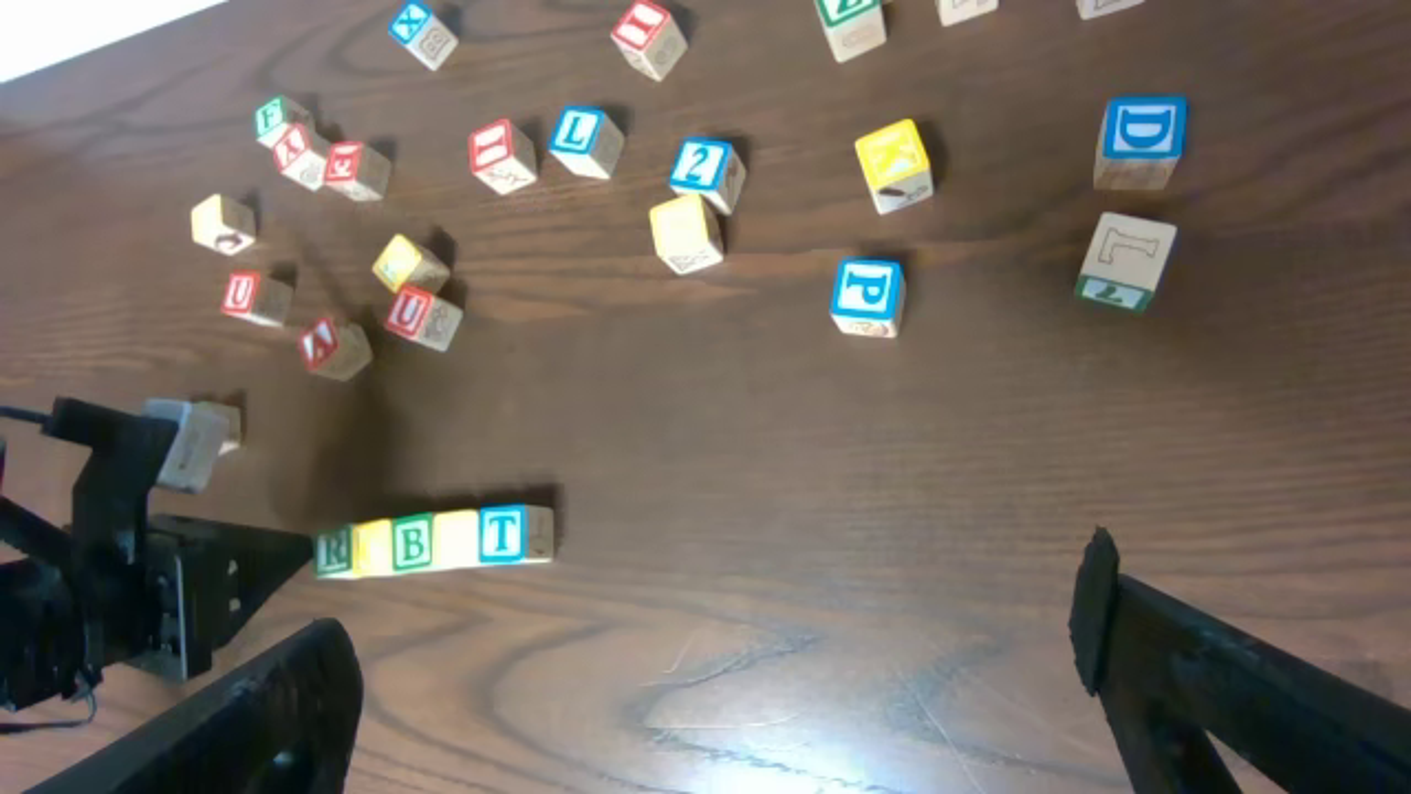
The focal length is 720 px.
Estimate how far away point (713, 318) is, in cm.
40.2
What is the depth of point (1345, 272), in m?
0.30
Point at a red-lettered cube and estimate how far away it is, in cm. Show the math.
Location: (501, 146)
Edges: (471, 171), (532, 144)
Size in pixels = √((532 - 471)² + (171 - 144)²) = 67 px
Physical size ≈ 4.2 cm
Depth = focal length × physical size / size in pixels = 720 × 4.2 / 67 = 45.1 cm
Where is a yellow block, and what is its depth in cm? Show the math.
Location: (889, 151)
Edges: (863, 165), (920, 143)
Size in pixels = √((920 - 863)² + (165 - 143)²) = 61 px
Physical size ≈ 2.9 cm
Depth = focal length × physical size / size in pixels = 720 × 2.9 / 61 = 34.2 cm
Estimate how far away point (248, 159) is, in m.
0.58
